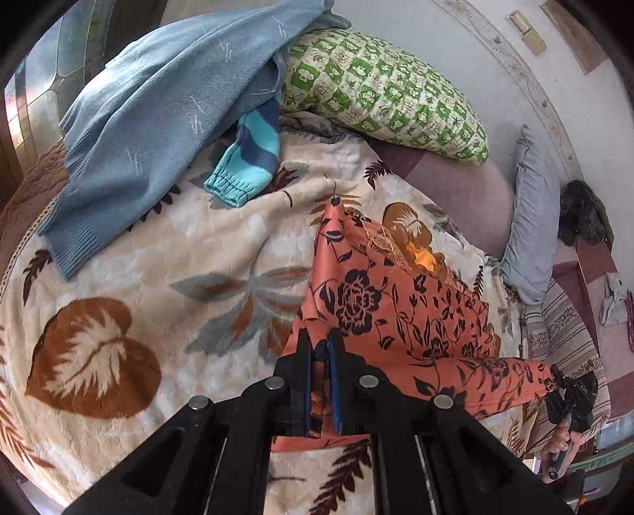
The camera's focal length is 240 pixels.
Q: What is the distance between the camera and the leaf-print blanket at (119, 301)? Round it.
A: About 0.15 meters from the camera.
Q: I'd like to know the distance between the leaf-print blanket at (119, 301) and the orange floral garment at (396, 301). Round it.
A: It comes to 0.32 meters.
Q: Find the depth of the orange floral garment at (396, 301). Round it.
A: I'd estimate 0.32 meters.
